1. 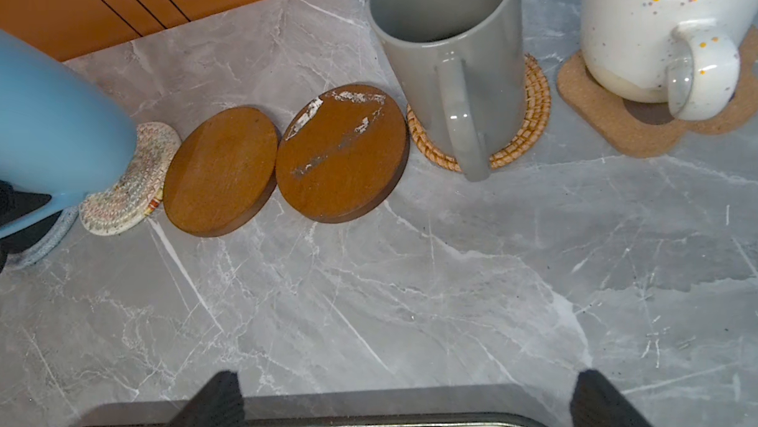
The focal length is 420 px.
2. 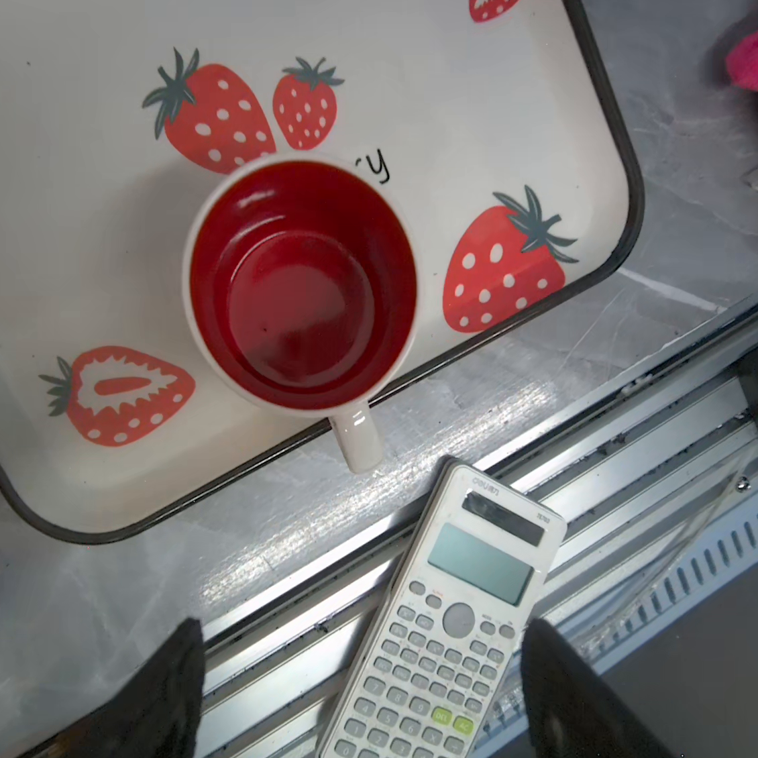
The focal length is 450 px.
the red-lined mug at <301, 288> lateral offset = Left by 3.0 centimeters.
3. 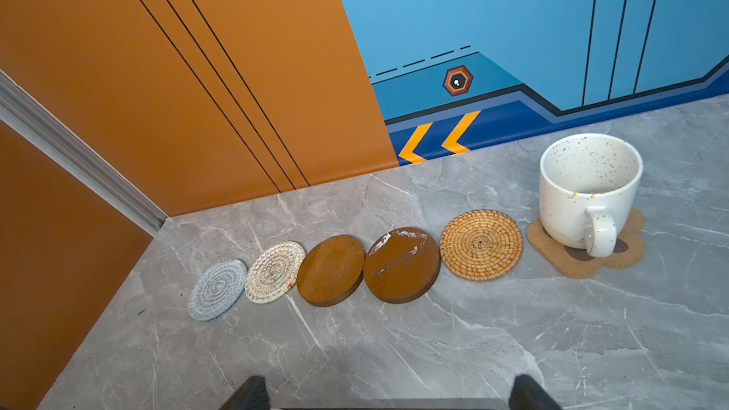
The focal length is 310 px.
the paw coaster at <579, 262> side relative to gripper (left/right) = Right.
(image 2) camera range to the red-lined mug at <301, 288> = 22.9 centimeters.
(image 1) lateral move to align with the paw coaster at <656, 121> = Right by 15.9 centimeters.
